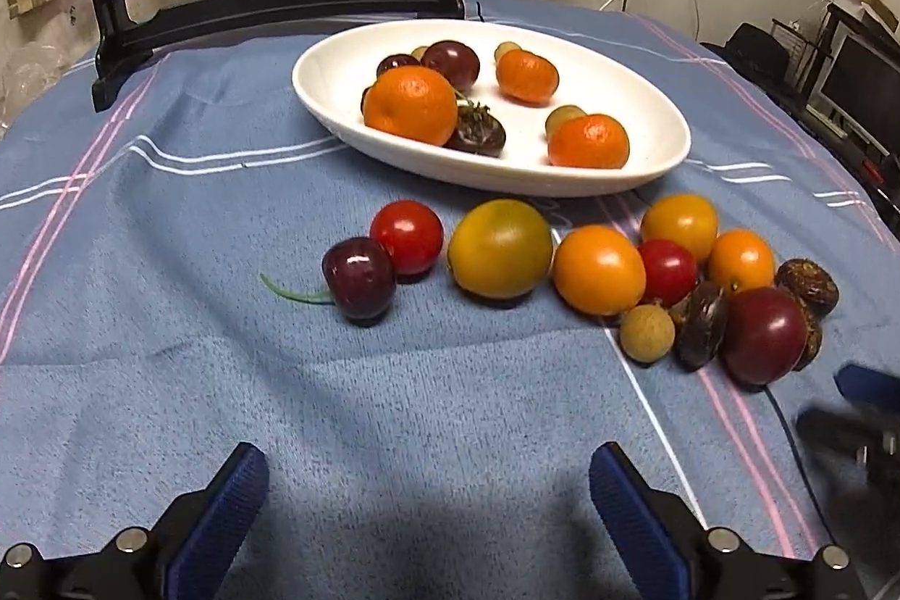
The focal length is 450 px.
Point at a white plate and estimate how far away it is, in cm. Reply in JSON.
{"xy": [329, 78], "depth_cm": 25.4}
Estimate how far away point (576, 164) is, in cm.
19.4
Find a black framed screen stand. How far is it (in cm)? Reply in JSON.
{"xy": [127, 46], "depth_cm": 29.7}
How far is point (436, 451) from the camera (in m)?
0.13
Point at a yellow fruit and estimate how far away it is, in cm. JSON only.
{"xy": [502, 245], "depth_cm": 15.3}
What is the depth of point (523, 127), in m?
0.25
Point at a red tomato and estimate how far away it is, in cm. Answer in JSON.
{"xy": [409, 228], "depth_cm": 16.3}
